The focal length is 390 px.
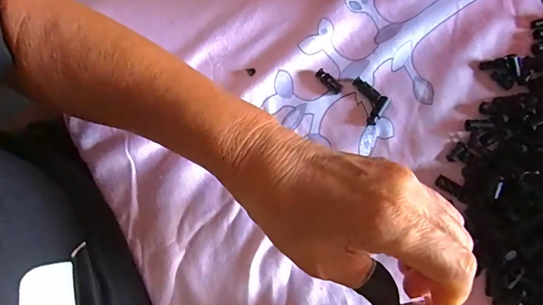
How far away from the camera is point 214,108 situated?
0.727ft

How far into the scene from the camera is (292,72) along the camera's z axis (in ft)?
1.045

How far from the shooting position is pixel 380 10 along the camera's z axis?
33.0cm

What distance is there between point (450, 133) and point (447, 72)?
51 millimetres

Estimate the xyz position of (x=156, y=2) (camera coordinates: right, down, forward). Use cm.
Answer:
(-9.8, -12.9, 33.3)

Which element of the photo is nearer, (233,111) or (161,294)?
(233,111)

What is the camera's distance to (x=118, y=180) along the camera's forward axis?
304 millimetres

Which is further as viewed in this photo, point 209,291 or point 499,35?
point 499,35

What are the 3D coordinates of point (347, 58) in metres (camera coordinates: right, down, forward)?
(0.063, -0.078, 0.322)

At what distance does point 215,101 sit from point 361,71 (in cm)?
14.7

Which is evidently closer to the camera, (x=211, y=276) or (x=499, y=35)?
(x=211, y=276)

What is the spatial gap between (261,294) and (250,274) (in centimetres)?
1.6

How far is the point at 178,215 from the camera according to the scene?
29.8 centimetres

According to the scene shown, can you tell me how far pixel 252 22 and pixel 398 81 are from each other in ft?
0.432

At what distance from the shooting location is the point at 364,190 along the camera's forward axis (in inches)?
7.45

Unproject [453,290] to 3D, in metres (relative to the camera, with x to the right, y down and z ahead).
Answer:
(0.090, 0.068, 0.192)

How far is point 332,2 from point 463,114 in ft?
0.467

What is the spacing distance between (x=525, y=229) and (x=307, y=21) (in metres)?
0.226

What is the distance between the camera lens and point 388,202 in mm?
181

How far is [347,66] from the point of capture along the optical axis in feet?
1.053

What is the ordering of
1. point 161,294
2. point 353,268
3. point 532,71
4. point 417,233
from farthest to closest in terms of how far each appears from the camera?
point 532,71 > point 161,294 > point 353,268 > point 417,233

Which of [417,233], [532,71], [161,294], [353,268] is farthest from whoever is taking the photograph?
[532,71]

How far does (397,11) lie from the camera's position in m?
0.329
